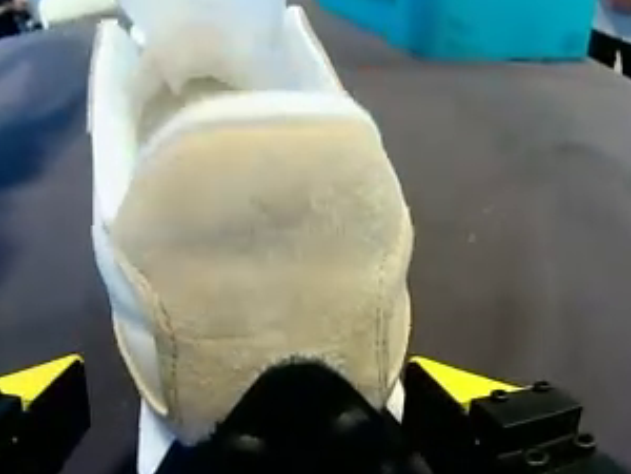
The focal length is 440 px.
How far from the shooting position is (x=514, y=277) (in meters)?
0.21

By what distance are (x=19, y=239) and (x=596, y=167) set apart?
40.0 cm

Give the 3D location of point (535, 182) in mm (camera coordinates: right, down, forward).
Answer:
(149, -34, 271)

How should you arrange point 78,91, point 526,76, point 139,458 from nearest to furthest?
point 139,458 < point 78,91 < point 526,76

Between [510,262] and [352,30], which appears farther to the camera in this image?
[352,30]

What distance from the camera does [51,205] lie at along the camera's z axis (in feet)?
0.79

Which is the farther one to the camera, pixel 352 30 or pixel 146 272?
pixel 352 30

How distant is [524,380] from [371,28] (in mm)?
516

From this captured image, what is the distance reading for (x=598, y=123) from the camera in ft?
1.16

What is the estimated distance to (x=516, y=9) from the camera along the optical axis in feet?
1.45

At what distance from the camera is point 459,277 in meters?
0.21

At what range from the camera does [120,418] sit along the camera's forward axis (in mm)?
143

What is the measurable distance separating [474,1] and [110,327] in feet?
1.54

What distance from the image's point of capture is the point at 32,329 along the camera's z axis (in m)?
0.17

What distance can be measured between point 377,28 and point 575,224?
406mm

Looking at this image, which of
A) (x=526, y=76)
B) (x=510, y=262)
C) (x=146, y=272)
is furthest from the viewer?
(x=526, y=76)

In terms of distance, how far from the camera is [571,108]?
37.4 centimetres

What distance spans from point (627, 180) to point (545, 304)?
0.571 feet

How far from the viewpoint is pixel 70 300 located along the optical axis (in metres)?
0.18

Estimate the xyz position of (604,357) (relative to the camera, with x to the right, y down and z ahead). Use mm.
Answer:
(133, 56, 166)

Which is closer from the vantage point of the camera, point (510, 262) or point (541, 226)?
point (510, 262)

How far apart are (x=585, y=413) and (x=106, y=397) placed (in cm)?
19.0

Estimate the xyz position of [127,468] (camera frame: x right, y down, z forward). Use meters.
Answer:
(-0.061, 0.082, 0.128)
